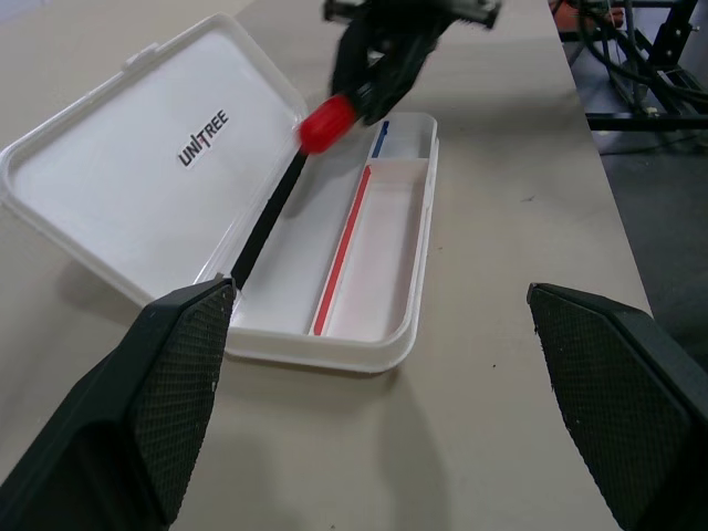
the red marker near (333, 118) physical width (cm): 1.9
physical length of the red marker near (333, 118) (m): 0.035
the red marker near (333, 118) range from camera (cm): 23.7
